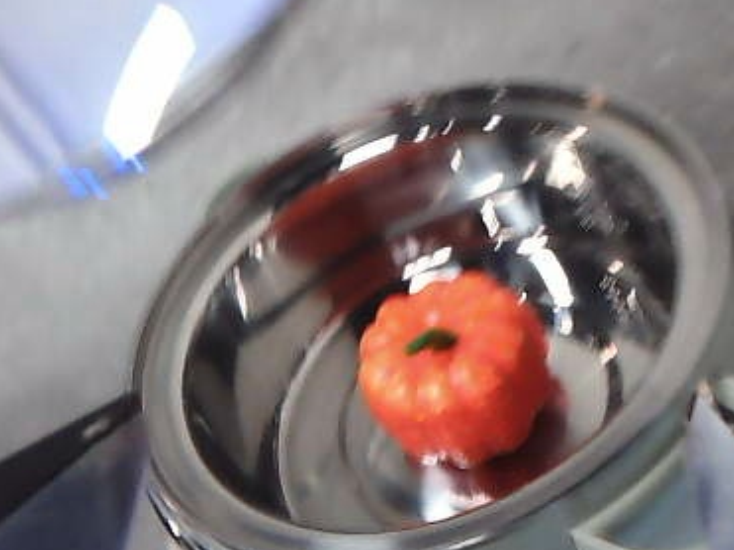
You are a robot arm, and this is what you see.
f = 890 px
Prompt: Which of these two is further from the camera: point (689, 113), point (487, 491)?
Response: point (689, 113)

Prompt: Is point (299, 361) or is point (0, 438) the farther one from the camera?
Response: point (0, 438)

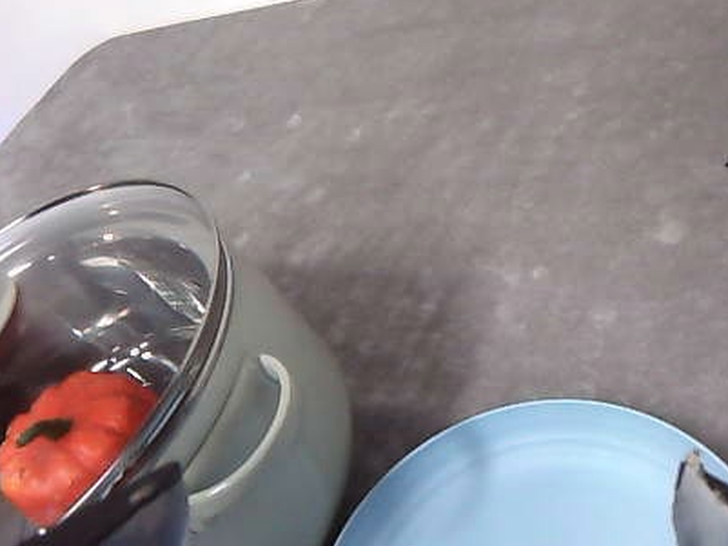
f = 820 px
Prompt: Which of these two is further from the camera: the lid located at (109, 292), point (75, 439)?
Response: lid located at (109, 292)

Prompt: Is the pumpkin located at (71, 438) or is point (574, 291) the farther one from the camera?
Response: point (574, 291)

